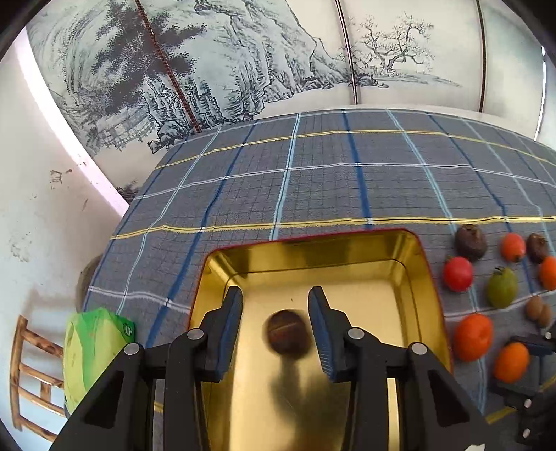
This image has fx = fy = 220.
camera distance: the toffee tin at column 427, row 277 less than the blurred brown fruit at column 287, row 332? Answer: Yes
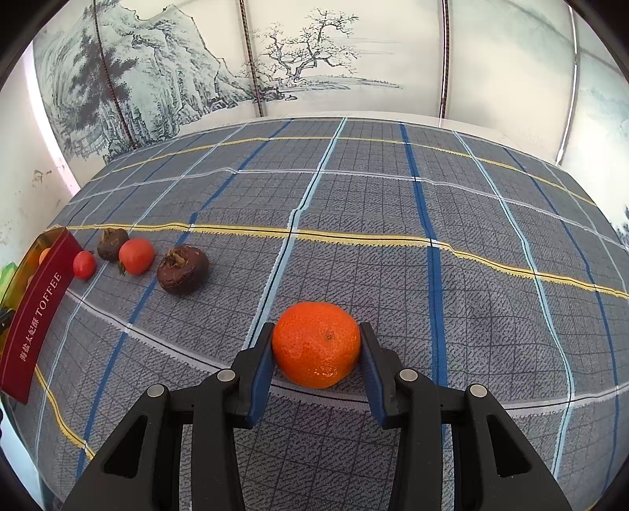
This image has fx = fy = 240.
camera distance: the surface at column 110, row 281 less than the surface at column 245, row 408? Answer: No
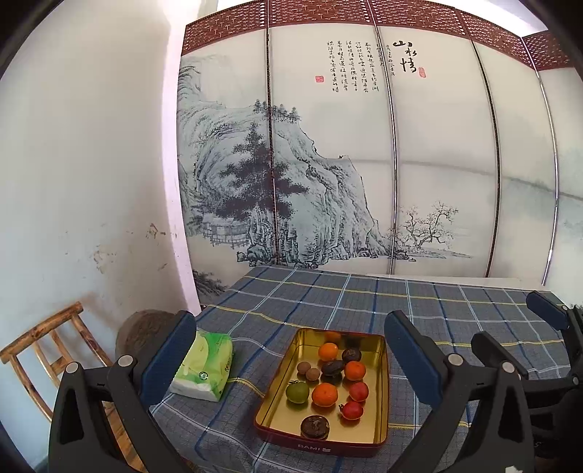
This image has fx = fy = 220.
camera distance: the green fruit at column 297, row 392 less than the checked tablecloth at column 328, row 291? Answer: Yes
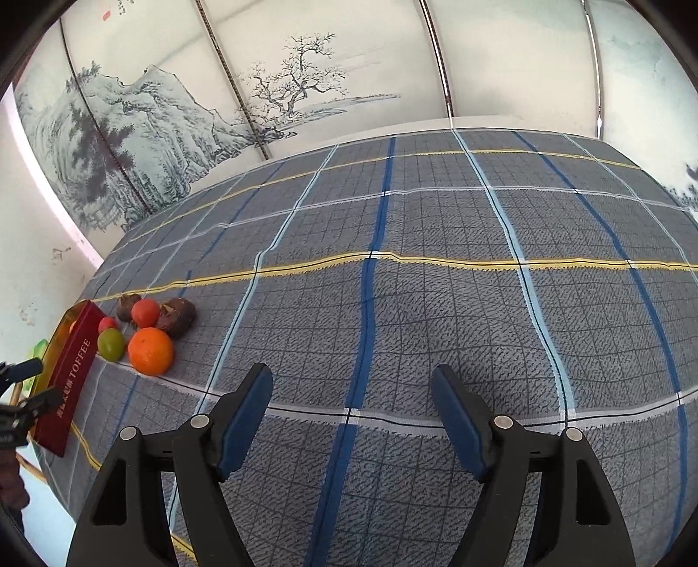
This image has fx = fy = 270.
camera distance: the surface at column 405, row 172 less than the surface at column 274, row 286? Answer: No
